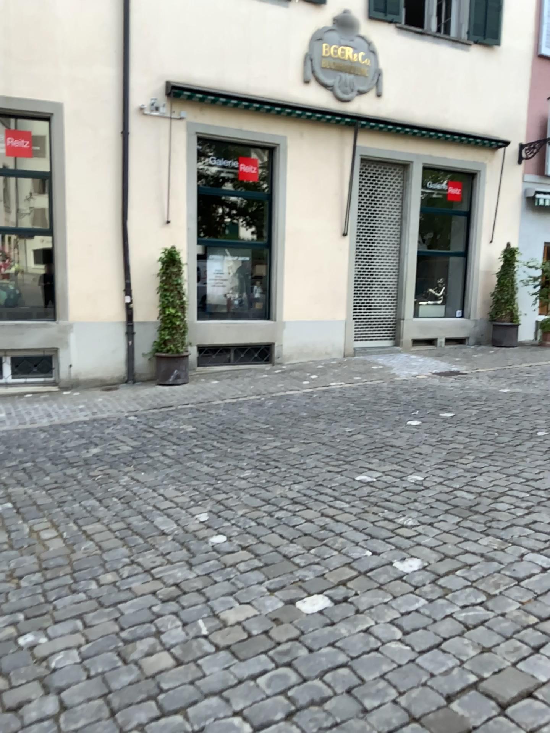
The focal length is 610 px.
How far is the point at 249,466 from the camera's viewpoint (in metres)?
4.96

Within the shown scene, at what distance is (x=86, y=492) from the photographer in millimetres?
4527

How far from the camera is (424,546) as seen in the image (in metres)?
3.20

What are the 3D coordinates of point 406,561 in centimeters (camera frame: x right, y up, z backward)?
(66, -99, -304)

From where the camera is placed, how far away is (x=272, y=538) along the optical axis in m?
3.45

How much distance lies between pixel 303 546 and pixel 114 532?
121 cm

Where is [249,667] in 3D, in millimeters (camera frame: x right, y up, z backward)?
(-101, -1132, -2264)

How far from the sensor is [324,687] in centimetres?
212

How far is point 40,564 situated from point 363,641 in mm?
1879

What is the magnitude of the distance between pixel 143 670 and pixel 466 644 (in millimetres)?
1234

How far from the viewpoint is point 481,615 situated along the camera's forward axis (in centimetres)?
251

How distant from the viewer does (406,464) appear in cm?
475

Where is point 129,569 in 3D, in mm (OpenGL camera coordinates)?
(-770, -1075, -3170)

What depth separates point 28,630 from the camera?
8.59 feet

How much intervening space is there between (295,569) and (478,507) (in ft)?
4.49

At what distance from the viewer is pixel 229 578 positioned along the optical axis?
118 inches
